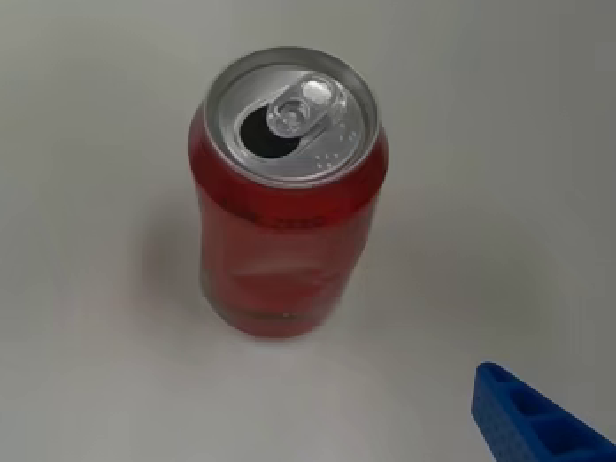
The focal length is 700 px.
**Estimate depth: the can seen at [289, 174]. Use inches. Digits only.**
8.2

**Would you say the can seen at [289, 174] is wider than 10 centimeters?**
no

